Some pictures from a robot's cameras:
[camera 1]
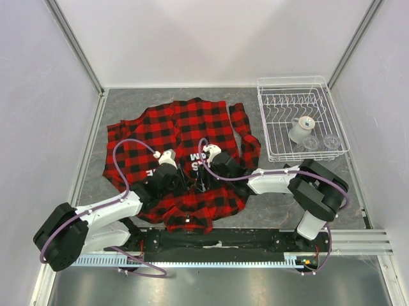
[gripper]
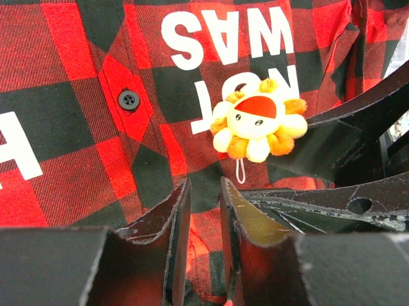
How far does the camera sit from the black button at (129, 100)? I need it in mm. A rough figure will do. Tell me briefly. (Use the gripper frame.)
I'd say 151 mm.

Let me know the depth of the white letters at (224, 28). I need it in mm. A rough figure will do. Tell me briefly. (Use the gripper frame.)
About 177 mm.

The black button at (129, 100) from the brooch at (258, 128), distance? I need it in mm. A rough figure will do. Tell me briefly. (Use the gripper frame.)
It's about 82 mm.

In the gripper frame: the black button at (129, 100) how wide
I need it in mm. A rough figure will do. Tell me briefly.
Best guess: 12 mm.

